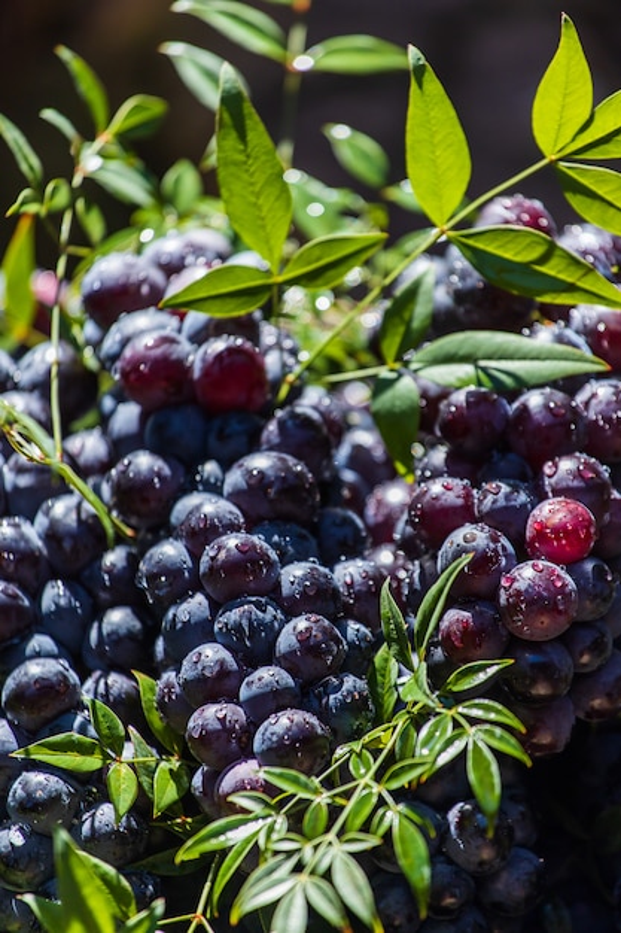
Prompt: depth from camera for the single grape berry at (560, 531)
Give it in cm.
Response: Around 33.9 cm.

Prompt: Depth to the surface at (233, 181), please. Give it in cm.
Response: Around 36.4 cm.

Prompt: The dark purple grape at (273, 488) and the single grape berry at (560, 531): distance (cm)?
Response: Around 6.1 cm.

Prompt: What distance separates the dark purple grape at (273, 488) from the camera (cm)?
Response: Around 35.3 cm.

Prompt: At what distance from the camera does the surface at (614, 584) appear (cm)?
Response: Around 34.2 cm.

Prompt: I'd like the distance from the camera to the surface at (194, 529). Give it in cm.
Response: Around 34.9 cm.

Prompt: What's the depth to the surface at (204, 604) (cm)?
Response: Around 34.3 cm.

